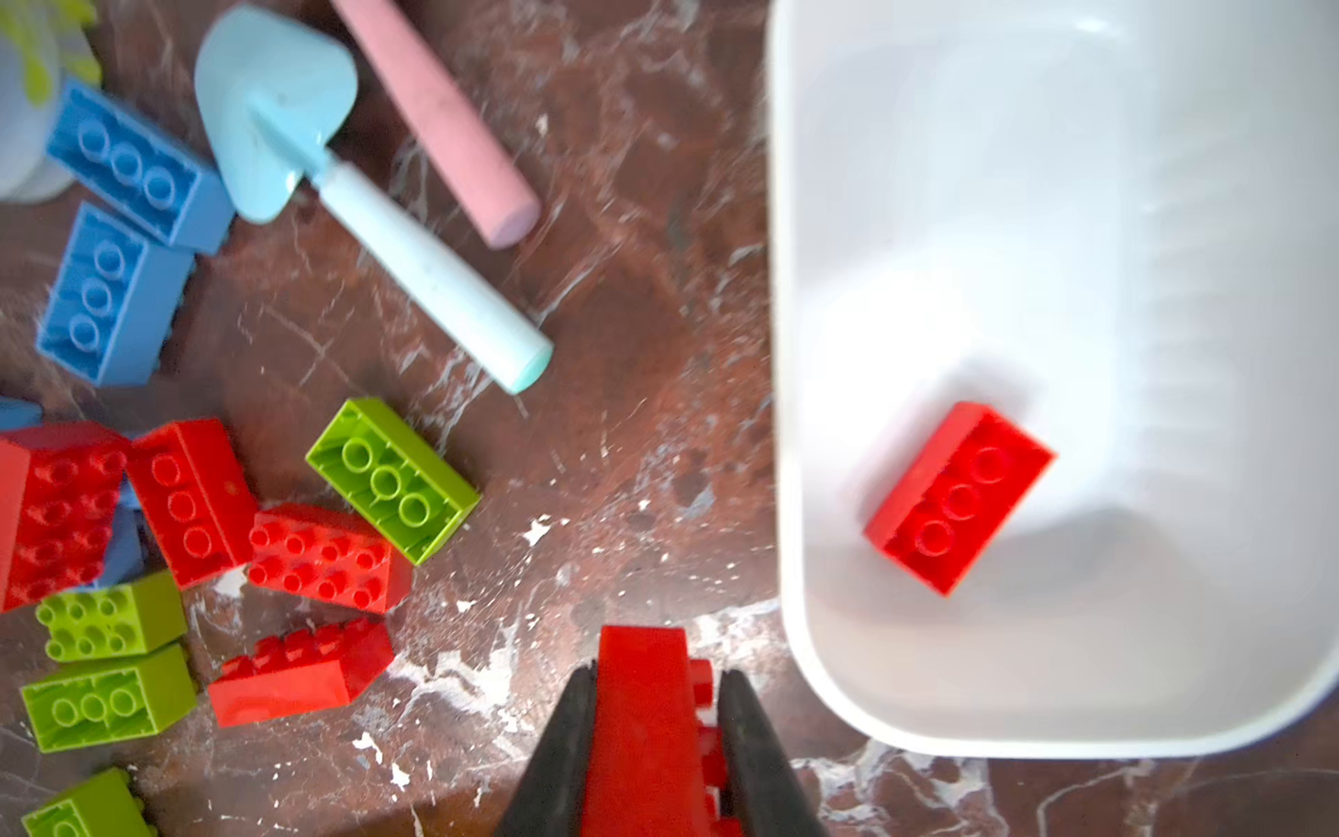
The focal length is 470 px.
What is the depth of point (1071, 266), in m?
0.183
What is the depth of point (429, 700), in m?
0.232
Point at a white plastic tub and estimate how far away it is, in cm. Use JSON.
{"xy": [1057, 178], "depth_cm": 18.0}
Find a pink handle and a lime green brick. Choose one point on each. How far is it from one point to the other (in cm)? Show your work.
Pink handle: pixel (495, 196), depth ≈ 18.0 cm
Lime green brick: pixel (123, 620), depth ≈ 22.1 cm
Difference in the image plane ≈ 25.2 cm
Depth difference = 22.1 - 18.0 = 4.1 cm
Total distance = √(difference in the image plane² + depth difference²) = √(25.2² + 4.1²) = 25.5 cm
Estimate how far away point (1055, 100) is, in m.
0.177
